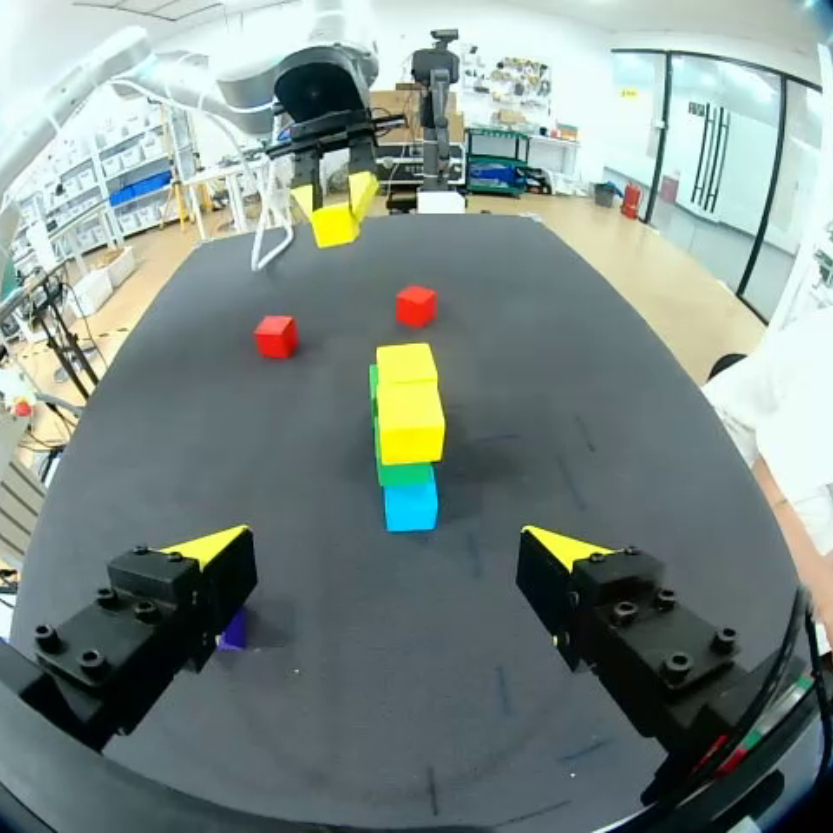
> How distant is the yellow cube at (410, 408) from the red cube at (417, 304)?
20.6 centimetres.
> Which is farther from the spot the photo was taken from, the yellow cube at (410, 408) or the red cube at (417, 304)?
The red cube.
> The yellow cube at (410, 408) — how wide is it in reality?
3.0 centimetres.
